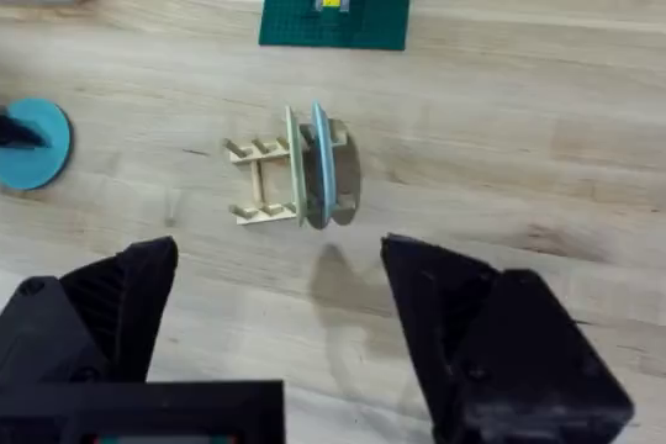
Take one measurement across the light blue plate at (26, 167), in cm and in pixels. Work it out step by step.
Real size ≈ 11.4 cm
Edge pixels: (16, 187), (50, 101)
Size in the image = √((50 − 16)² + (187 − 101)²) = 92 px
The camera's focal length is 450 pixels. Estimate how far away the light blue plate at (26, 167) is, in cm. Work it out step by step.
Depth = focal length × real size ÷ size in the image = 450 × 11.4 ÷ 92 = 55.8 cm
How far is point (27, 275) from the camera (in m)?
0.55
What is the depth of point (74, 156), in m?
0.55
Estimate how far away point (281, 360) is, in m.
0.47
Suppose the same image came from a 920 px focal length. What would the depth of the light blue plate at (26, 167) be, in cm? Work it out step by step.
Depth = focal length × real size ÷ size in the image = 920 × 11.4 ÷ 92 = 114.0 cm
